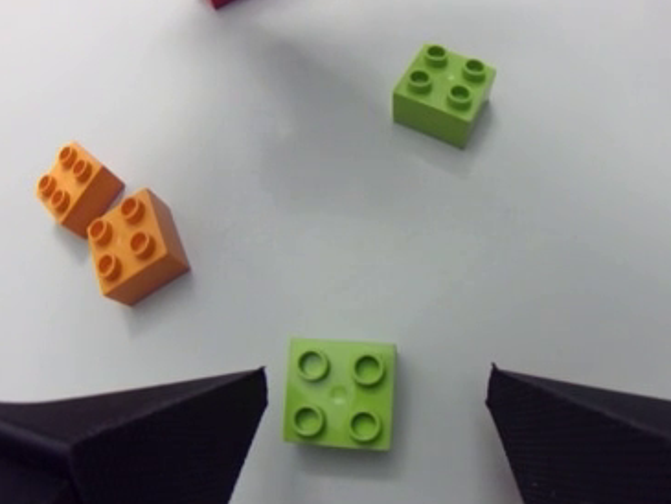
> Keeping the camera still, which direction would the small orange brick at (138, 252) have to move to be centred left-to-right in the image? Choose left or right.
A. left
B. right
B
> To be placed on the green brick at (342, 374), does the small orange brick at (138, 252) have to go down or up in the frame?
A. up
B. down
B
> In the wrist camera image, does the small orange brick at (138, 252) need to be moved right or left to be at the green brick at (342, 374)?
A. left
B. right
B
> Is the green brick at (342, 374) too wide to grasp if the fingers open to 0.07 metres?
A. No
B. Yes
A
